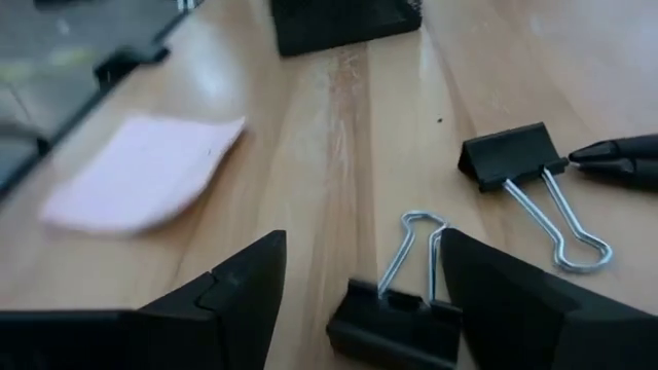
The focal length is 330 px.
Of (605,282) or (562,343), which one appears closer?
(562,343)

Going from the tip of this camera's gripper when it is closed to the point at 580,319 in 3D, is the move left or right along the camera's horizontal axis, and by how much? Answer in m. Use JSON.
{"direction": "right", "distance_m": 0.030}

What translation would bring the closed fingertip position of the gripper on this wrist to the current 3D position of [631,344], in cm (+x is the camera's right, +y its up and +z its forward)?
(3.0, -0.3, -6.5)

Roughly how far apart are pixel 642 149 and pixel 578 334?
4.20 inches

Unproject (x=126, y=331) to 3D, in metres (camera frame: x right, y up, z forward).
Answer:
(-0.023, -0.016, 0.037)

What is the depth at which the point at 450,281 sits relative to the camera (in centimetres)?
9.5

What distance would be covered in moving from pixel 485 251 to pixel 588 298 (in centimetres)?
2.6

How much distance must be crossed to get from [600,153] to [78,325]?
159 mm

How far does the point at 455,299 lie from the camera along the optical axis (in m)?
0.093

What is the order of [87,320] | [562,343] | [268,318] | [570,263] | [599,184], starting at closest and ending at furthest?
1. [87,320]
2. [562,343]
3. [268,318]
4. [570,263]
5. [599,184]

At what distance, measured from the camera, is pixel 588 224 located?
0.117 meters

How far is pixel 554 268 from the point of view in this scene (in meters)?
0.112

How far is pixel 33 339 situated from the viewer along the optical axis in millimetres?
35

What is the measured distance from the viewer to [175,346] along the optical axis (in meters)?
0.046

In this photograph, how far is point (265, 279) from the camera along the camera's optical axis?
84 mm

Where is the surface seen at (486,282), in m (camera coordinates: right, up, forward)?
(0.036, -0.022, 0.077)

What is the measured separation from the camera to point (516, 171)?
0.125 m

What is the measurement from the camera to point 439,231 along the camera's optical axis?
12.3cm

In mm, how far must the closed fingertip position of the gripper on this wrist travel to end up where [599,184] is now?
97

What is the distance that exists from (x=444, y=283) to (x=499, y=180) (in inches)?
1.80

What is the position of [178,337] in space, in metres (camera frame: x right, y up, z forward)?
(-0.022, -0.022, 0.047)

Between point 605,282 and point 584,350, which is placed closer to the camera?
point 584,350

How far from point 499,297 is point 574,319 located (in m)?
0.019

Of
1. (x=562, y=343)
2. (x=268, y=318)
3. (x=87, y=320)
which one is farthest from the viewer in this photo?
(x=268, y=318)
